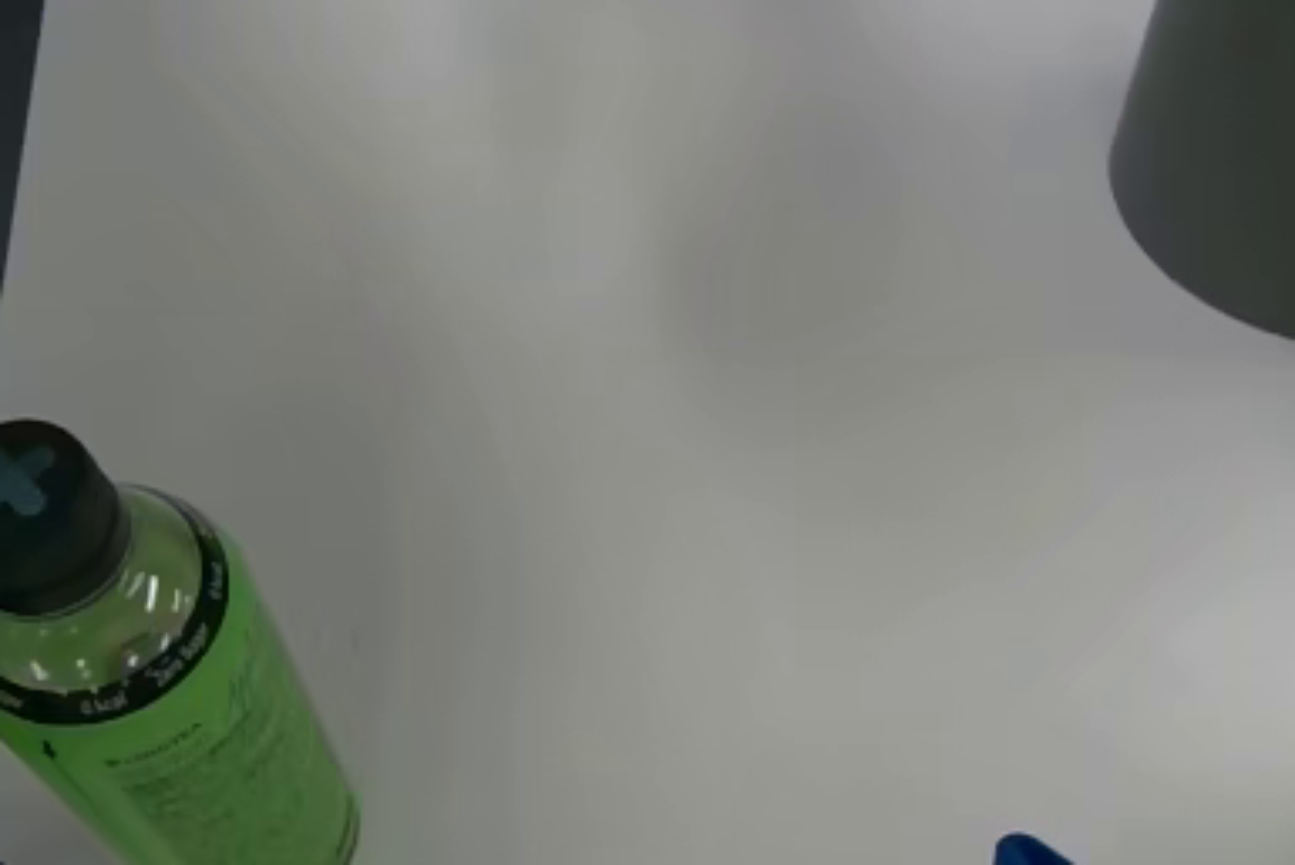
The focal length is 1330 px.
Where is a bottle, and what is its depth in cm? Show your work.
Location: (139, 664)
Edges: (37, 774), (244, 567)
Apparent size = sqrt((244 - 37)^2 + (774 - 567)^2) = 293 px
Actual size ≈ 6.0 cm
Distance = focal length * actual size / apparent size = 1330 * 6.0 / 293 = 27.2 cm
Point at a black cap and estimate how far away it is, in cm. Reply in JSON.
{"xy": [21, 513], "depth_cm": 23.2}
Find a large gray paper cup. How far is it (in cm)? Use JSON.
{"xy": [1222, 146], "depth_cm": 45.0}
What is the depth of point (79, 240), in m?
0.542
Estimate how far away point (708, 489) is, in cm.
46.8
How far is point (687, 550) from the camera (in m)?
0.456
